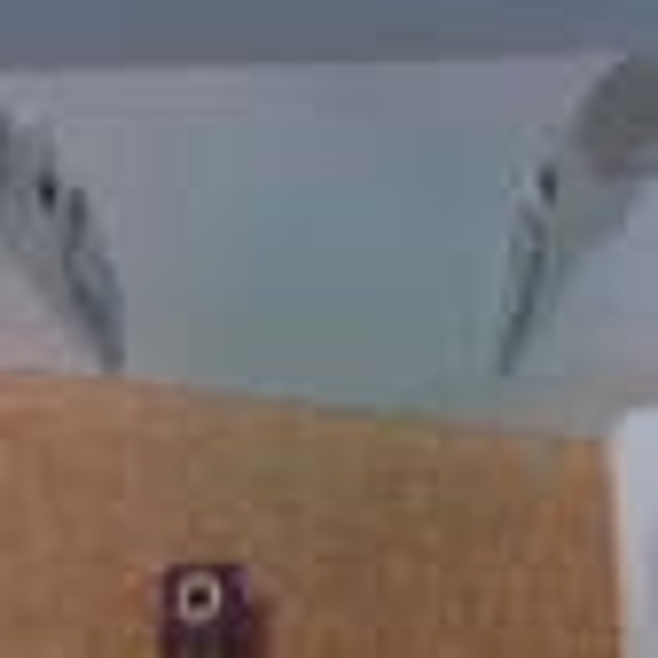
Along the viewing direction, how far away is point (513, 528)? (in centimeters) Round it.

around 44 cm

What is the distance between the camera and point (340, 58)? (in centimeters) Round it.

around 70 cm

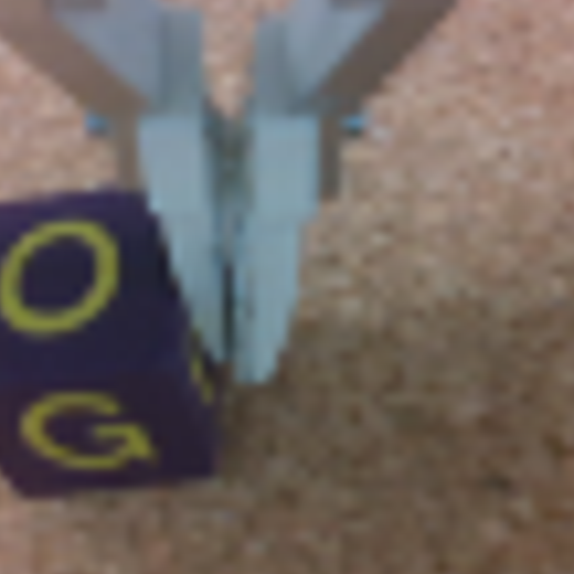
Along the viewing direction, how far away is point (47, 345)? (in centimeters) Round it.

around 15 cm

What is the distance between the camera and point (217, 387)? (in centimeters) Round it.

around 19 cm

